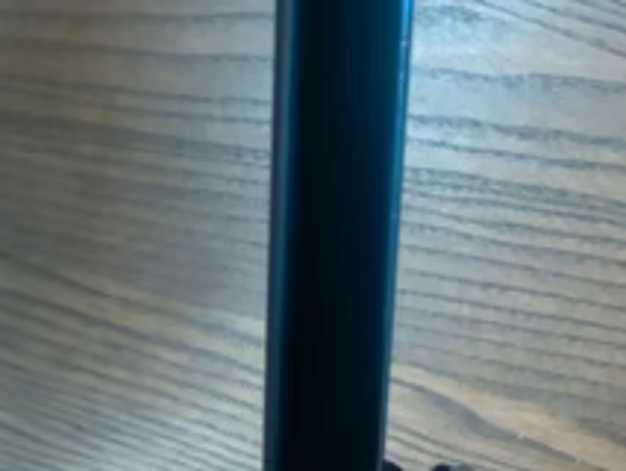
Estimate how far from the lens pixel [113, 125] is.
30.0 cm.
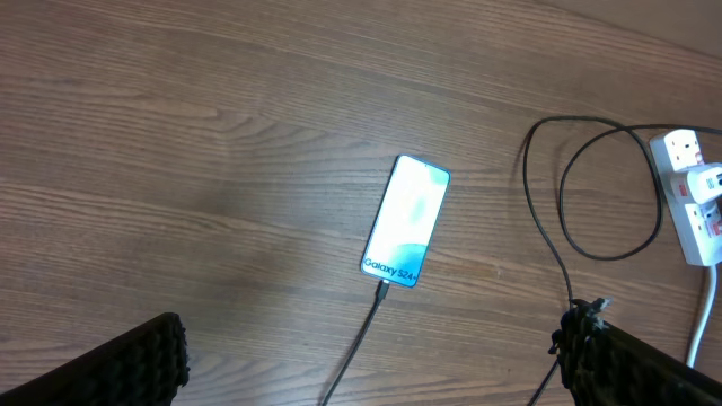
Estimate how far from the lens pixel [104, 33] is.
41.2 cm.
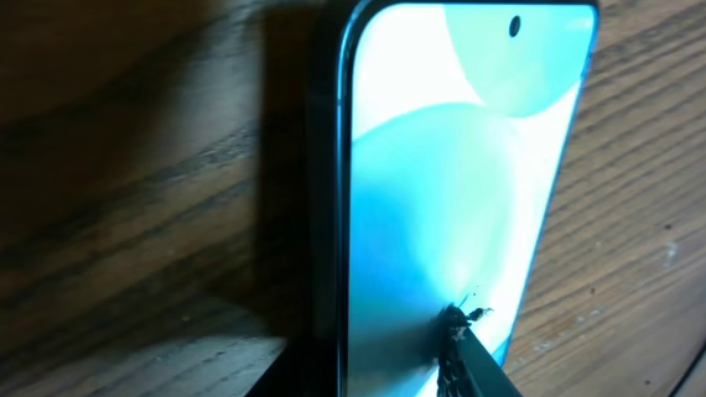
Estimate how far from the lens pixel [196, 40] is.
6.3 cm.
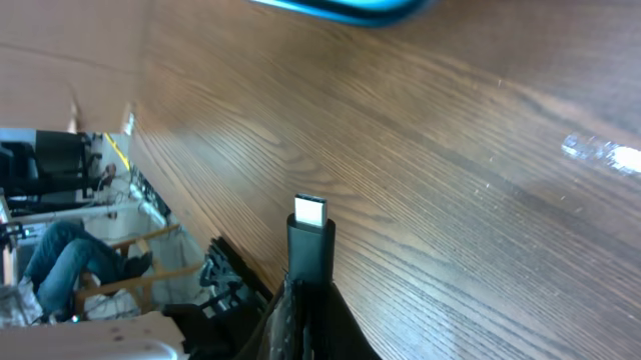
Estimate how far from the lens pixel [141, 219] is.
251.2 cm.
